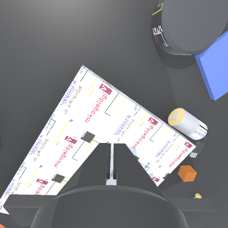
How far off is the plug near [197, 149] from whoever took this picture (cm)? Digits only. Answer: 27.3
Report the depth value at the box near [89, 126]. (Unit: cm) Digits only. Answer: 17.6
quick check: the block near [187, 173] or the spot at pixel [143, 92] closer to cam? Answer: spot at pixel [143, 92]
